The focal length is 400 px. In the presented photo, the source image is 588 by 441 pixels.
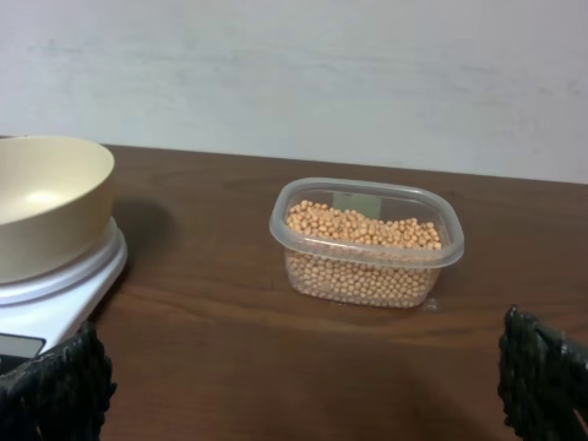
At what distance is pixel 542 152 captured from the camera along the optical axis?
1.911 ft

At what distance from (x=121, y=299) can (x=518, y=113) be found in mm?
558

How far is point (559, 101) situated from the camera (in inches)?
21.38

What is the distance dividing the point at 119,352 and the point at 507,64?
1.853ft

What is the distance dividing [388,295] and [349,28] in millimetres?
367

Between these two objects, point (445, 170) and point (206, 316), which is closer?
point (206, 316)

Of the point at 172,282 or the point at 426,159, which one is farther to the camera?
the point at 426,159

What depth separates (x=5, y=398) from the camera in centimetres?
6.9

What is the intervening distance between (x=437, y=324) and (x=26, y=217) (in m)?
0.318

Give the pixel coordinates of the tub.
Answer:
[365,239]

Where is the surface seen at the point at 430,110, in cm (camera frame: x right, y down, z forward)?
(19.5, -15.6, 56.5)

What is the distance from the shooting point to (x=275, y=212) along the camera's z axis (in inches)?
13.27

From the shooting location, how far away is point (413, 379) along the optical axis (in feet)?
0.938

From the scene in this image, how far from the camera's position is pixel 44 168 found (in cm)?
37.8

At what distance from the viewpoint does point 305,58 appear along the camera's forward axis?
0.543 meters

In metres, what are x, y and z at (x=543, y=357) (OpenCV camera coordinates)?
(0.048, 0.026, 0.076)

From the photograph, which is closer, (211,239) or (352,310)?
(352,310)

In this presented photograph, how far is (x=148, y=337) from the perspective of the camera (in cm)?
30.7
